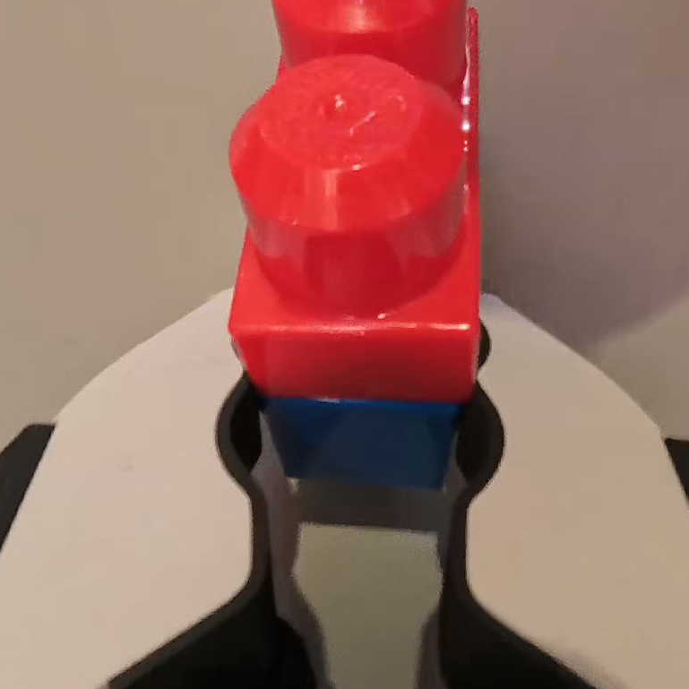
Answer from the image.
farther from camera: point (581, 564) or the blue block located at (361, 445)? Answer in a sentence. Comparing point (581, 564) with the blue block located at (361, 445), the object at greater depth is the blue block located at (361, 445).
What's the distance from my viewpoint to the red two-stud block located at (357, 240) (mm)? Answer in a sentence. In camera coordinates, the red two-stud block located at (357, 240) has a depth of 77 mm.
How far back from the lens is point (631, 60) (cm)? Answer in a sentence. Point (631, 60) is at a depth of 18.6 cm.
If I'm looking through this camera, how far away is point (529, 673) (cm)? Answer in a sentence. From the viewpoint of this photo, point (529, 673) is 6.7 cm away.
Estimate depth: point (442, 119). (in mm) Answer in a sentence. Looking through the camera, point (442, 119) is about 79 mm away.
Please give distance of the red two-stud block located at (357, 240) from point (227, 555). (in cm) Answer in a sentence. From the red two-stud block located at (357, 240) to point (227, 555) it is 3.6 cm.
